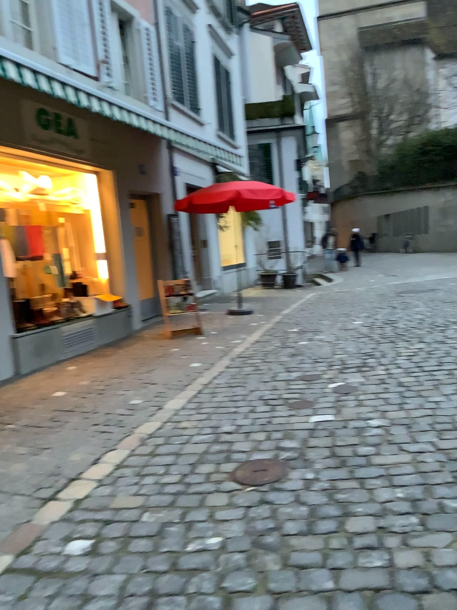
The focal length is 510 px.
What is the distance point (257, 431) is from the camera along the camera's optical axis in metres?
3.34

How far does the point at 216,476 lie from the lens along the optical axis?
277cm

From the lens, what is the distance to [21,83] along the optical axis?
11.8ft

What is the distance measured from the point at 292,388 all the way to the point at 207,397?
0.71m

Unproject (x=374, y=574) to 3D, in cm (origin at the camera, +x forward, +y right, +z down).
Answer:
(184, 53, 100)

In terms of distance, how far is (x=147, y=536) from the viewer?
2277 mm

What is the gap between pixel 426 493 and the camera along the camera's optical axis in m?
2.33

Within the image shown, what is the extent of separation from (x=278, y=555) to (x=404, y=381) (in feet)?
7.59

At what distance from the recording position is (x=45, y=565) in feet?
7.12

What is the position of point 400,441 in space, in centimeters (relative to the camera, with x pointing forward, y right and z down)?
(292, 99, 82)

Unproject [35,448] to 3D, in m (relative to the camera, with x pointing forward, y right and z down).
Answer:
(3.36, -1.27, 0.99)

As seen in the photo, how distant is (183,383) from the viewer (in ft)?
14.9

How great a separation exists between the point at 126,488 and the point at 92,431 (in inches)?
36.9

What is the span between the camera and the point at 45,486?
285 cm

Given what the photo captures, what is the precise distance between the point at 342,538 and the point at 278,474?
2.19 ft

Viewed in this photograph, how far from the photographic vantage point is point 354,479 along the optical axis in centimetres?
254

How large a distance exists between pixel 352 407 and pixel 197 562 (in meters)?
1.84
